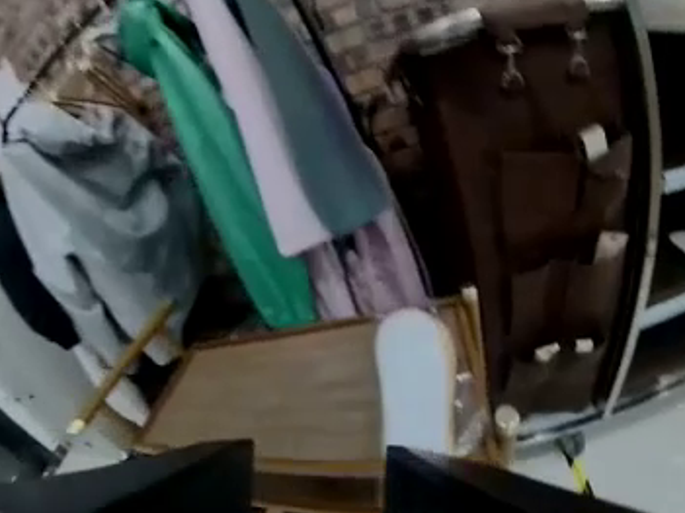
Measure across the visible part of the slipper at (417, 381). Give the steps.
Actual size ≈ 10.2 cm
Edge pixels: (379, 381), (455, 381)
Size in pixels = 455 − 379 = 76 px
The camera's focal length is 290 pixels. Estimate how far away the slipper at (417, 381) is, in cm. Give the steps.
Depth = focal length × actual size ÷ size in pixels = 290 × 10.2 ÷ 76 = 38.9 cm
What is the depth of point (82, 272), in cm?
56.4
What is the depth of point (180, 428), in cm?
51.6
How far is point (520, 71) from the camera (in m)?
0.276
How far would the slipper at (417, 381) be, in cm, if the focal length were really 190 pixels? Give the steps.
Depth = focal length × actual size ÷ size in pixels = 190 × 10.2 ÷ 76 = 25.5 cm
